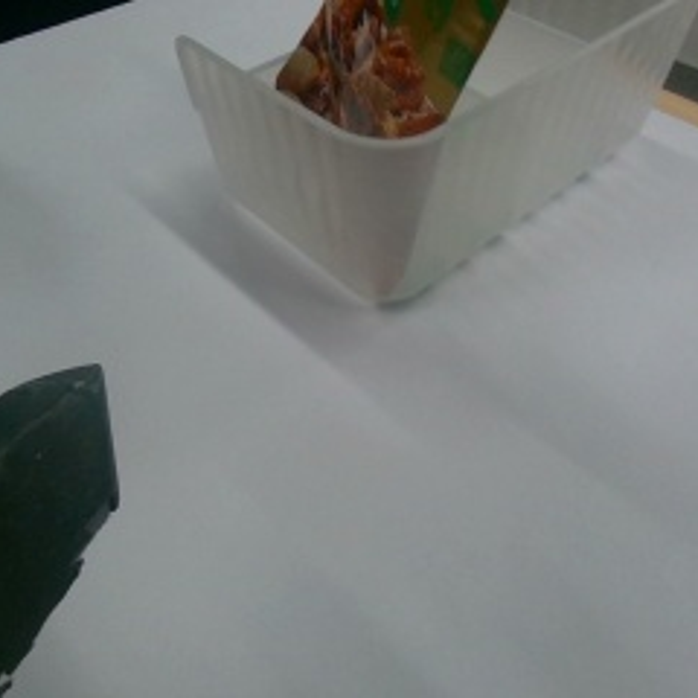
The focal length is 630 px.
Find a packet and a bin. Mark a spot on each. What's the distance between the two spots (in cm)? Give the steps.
Packet: pixel (385, 59), depth ≈ 24.0 cm
Bin: pixel (408, 190), depth ≈ 21.8 cm
Gap in the image plane ≈ 5.6 cm
Depth gap = 24.0 - 21.8 = 2.2 cm
Distance = √(gap in the image plane² + depth gap²) = √(5.6² + 2.2²) = 6.0 cm
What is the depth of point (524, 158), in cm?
26.8
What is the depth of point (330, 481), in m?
0.228
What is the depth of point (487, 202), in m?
0.268
